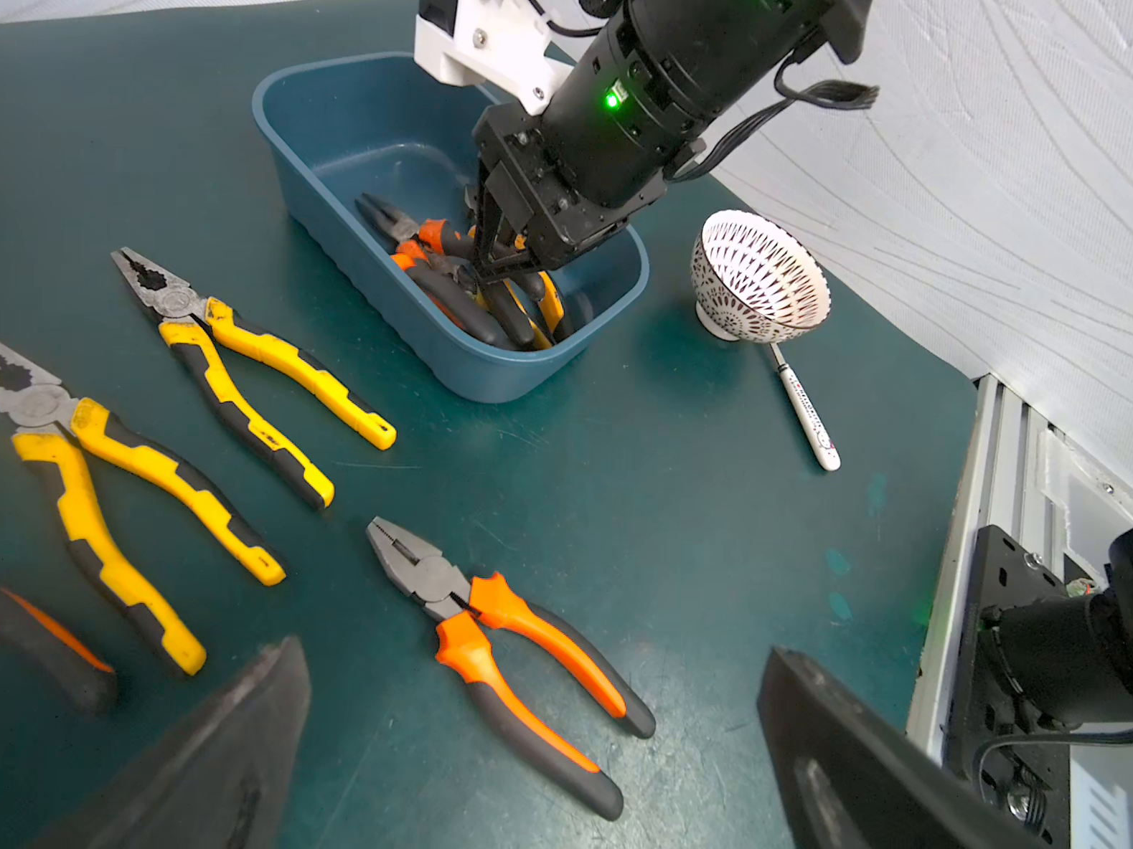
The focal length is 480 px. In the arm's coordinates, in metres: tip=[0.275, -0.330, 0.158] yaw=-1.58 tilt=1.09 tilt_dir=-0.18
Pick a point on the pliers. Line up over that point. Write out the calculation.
Pliers: at (459, 602)
Spot straight below the gripper: (433, 717)
Offset right in the image ≈ 0.006 m
Offset up in the image ≈ 0.043 m
Image right, in the arm's axes = (cos(yaw), sin(yaw)) = (cos(-1.58), sin(-1.58)) = (-0.009, -1.000)
Image up, in the arm's axes = (-sin(yaw), cos(yaw)) = (1.000, -0.009)
Move = offset right × image right + offset up × image up = 0.006 × (-0.009, -1.000) + 0.043 × (1.000, -0.009) = (0.043, -0.006) m
New position = tip + move = (0.275, -0.330) + (0.043, -0.006) = (0.318, -0.336) m
Length of the move = √(0.043² + (-0.006)²) = 0.043 m
Lined up already (within 0.02 m)? 0.043 ≥ 0.02, so no
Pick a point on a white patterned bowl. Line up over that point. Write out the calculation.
White patterned bowl: at (760, 285)
Spot straight below the gripper: (433, 717)
Offset right in the image ≈ 0.235 m
Offset up in the image ≈ 0.292 m
Image right, in the arm's axes = (cos(yaw), sin(yaw)) = (cos(-1.58), sin(-1.58)) = (-0.009, -1.000)
Image up, in the arm's axes = (-sin(yaw), cos(yaw)) = (1.000, -0.009)
Move = offset right × image right + offset up × image up = 0.235 × (-0.009, -1.000) + 0.292 × (1.000, -0.009) = (0.290, -0.238) m
New position = tip + move = (0.275, -0.330) + (0.290, -0.238) = (0.565, -0.568) m
Length of the move = √(0.290² + (-0.238)²) = 0.375 m
Lined up already (within 0.02 m)? 0.375 ≥ 0.02, so no
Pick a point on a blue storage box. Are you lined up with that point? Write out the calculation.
Blue storage box: at (364, 127)
Spot straight below the gripper: (433, 717)
Offset right in the image ≈ -0.094 m
Offset up in the image ≈ 0.341 m
Image right, in the arm's axes = (cos(yaw), sin(yaw)) = (cos(-1.58), sin(-1.58)) = (-0.009, -1.000)
Image up, in the arm's axes = (-sin(yaw), cos(yaw)) = (1.000, -0.009)
Move = offset right × image right + offset up × image up = -0.094 × (-0.009, -1.000) + 0.341 × (1.000, -0.009) = (0.342, 0.091) m
New position = tip + move = (0.275, -0.330) + (0.342, 0.091) = (0.617, -0.239) m
Length of the move = √(0.342² + 0.091²) = 0.354 m
Lined up (within 0.02 m)? 0.354 ≥ 0.02, so no
